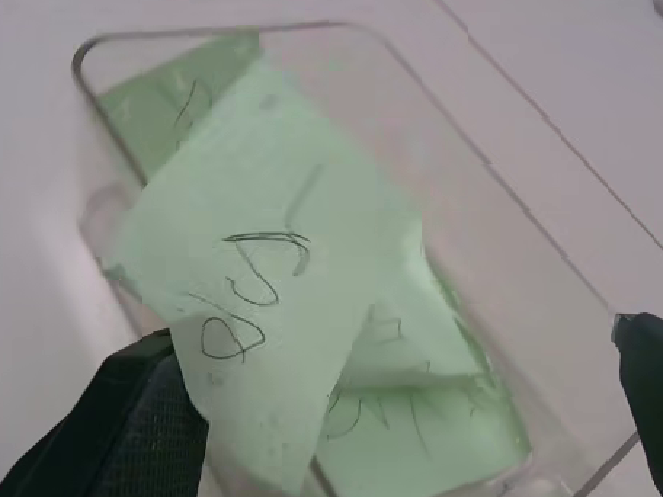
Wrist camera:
The z-distance from the camera to the green note near [275, 266] is four inches.
The camera sees pixel [125, 269] at a depth of four inches.
In this image, the depth of pixel [210, 183] is roughly five inches.
Subtracting the depth of pixel [189, 384] from that of pixel [410, 393] gives four inches.
distance from pixel [410, 393] to the green note near [275, 266] is roughly four inches
From the viewpoint of this photo, pixel [253, 411] is three inches away.
Relative to the camera, pixel [253, 269] sits at a depth of four inches.
Pixel [189, 384] and pixel [253, 269] are one inch apart.
